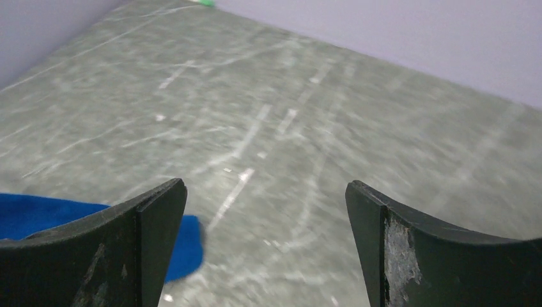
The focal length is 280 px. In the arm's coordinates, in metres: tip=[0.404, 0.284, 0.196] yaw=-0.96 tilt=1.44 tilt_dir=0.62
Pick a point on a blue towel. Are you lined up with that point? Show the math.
Blue towel: at (30, 213)
Where the gripper would land if it went straight down: (286, 260)
Gap right in the picture ≈ -0.312 m
Gap up in the picture ≈ 0.053 m
Picture right, in the arm's axes = (cos(yaw), sin(yaw)) = (cos(-0.96), sin(-0.96)) = (0.574, -0.819)
Picture up, in the arm's axes = (-sin(yaw), cos(yaw)) = (0.819, 0.574)
Move = gap right × picture right + gap up × picture up = -0.312 × (0.574, -0.819) + 0.053 × (0.819, 0.574) = (-0.136, 0.286) m
Goal = tip + move = (0.404, 0.284) + (-0.136, 0.286) = (0.268, 0.570) m
Distance to move = √((-0.136)² + 0.286²) = 0.317 m
Lined up (within 0.02 m)? 0.317 ≥ 0.02, so no
